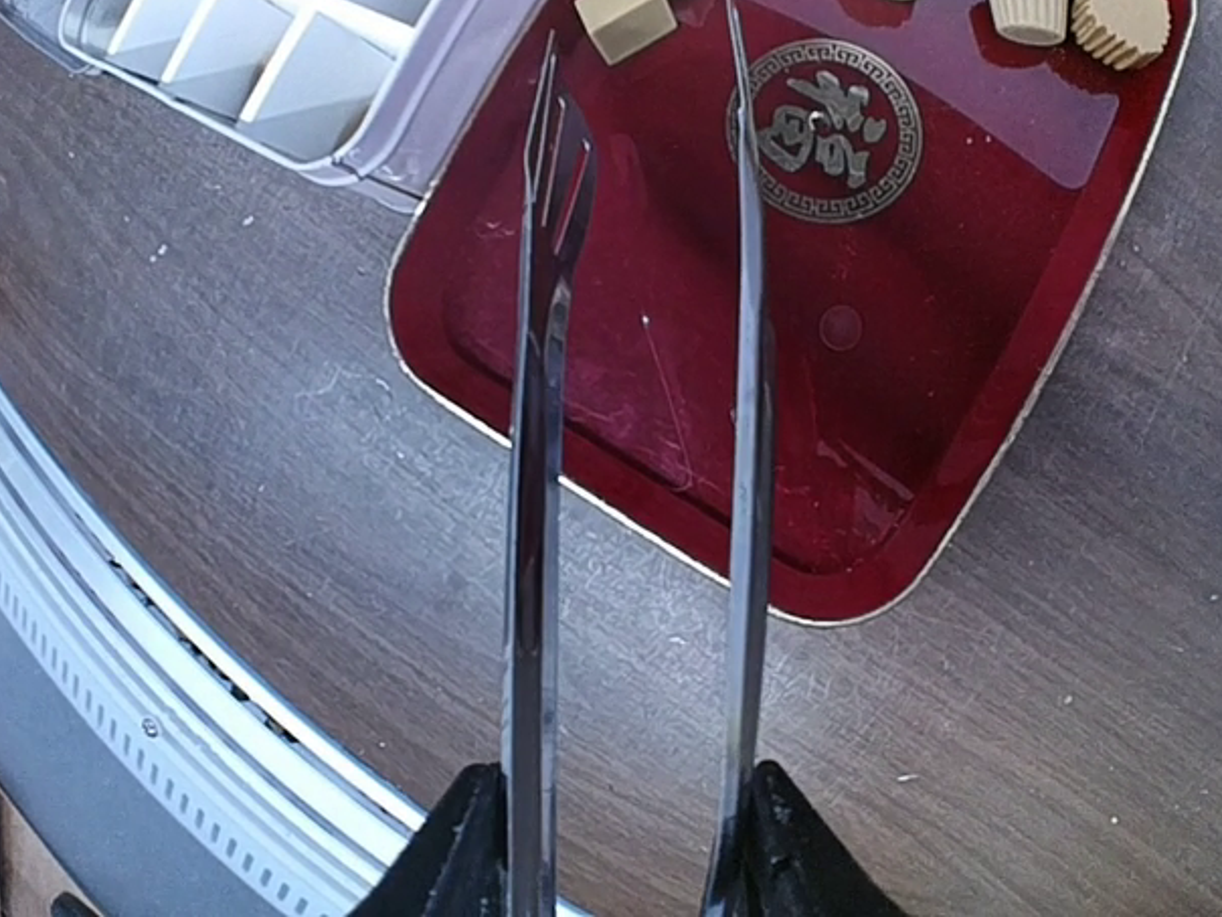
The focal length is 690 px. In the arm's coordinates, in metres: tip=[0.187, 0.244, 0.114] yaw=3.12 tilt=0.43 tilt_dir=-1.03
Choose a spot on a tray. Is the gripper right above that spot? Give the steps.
Tray: at (939, 229)
Spot straight below the gripper: (706, 593)
Offset right in the picture ≈ 0.067 m
Offset up in the picture ≈ 0.101 m
Picture right, in the arm's axes = (cos(yaw), sin(yaw)) = (cos(3.12), sin(3.12)) = (-1.000, 0.022)
Picture up, in the arm's axes = (-sin(yaw), cos(yaw)) = (-0.022, -1.000)
Move = offset right × picture right + offset up × picture up = 0.067 × (-1.000, 0.022) + 0.101 × (-0.022, -1.000) = (-0.069, -0.100) m
New position = tip + move = (0.187, 0.244) + (-0.069, -0.100) = (0.118, 0.144) m
Length of the move = √((-0.069)² + (-0.100)²) = 0.121 m
Lined up (within 0.02 m)? 0.121 ≥ 0.02, so no
